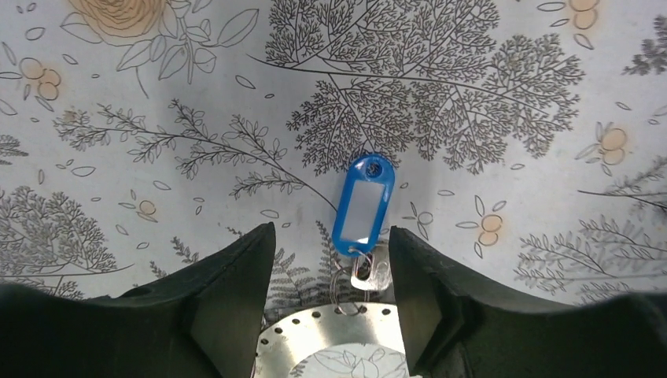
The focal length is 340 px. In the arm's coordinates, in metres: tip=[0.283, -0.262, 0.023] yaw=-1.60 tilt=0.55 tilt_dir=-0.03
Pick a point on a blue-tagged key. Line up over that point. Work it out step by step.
Blue-tagged key: at (362, 203)
Spot straight below the gripper: (330, 226)
Gap right in the picture: about 0.016 m
Gap up in the picture: about 0.011 m
Picture right, in the arm's axes = (cos(yaw), sin(yaw)) = (cos(-1.60), sin(-1.60)) = (-0.029, -1.000)
Picture up, in the arm's axes = (-sin(yaw), cos(yaw)) = (1.000, -0.029)
Move = gap right * picture right + gap up * picture up = 0.016 * (-0.029, -1.000) + 0.011 * (1.000, -0.029) = (0.011, -0.016) m
New position = tip + move = (0.283, -0.262) + (0.011, -0.016) = (0.294, -0.278) m
Length of the move = sqrt(0.011^2 + (-0.016)^2) = 0.019 m
Lined up already (within 0.02 m)? 0.019 < 0.02, so yes
